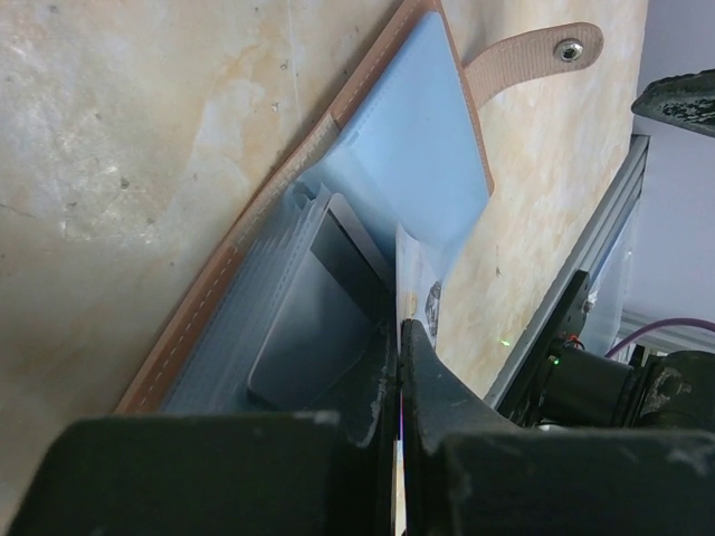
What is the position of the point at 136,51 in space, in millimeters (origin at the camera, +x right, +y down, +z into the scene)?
(-41, -40, 93)

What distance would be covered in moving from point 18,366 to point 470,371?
0.223 meters

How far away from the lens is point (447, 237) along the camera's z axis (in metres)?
0.185

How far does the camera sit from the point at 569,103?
0.283 m

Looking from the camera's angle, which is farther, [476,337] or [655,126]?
[655,126]

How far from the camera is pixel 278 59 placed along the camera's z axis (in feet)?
0.384

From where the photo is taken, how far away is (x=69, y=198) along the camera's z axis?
0.299 ft

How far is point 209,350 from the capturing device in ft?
0.359

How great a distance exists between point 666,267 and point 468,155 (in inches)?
21.96

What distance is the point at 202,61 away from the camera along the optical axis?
0.103 m

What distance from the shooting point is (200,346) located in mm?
111

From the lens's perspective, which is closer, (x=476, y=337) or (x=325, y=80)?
(x=325, y=80)

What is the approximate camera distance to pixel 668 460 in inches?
1.19

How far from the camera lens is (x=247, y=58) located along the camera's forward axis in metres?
0.111

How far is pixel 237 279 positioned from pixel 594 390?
0.990 ft

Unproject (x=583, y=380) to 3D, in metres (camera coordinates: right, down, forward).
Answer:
(0.164, 0.081, 0.336)

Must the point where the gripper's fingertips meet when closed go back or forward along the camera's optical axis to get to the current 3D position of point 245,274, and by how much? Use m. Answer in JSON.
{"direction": "back", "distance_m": 0.031}

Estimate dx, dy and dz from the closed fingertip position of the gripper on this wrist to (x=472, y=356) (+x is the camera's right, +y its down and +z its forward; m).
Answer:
(0.051, 0.031, 0.119)

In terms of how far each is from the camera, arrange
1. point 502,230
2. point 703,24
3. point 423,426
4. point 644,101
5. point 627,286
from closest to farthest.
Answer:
point 423,426 < point 644,101 < point 502,230 < point 703,24 < point 627,286

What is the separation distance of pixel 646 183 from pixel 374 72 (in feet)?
1.765

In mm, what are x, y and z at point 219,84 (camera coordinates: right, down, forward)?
(-30, -40, 107)

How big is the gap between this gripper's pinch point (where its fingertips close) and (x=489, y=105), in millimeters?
115

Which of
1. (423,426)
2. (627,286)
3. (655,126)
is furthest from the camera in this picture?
(627,286)

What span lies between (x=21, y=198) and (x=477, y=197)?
153 mm

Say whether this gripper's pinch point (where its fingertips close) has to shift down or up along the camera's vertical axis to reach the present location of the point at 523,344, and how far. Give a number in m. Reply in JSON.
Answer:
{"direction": "down", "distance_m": 0.036}

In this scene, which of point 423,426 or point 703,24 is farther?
point 703,24

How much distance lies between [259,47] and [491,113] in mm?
127
